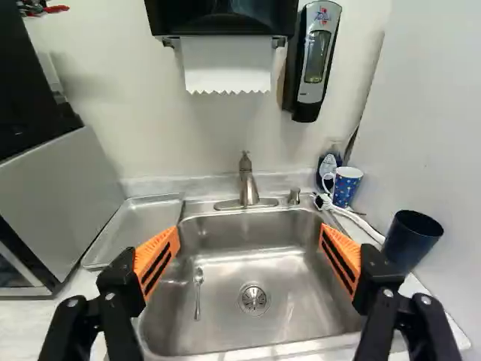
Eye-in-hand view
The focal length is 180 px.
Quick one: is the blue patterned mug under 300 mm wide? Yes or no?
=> Yes
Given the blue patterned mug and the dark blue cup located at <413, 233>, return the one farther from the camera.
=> The blue patterned mug is the farther one.
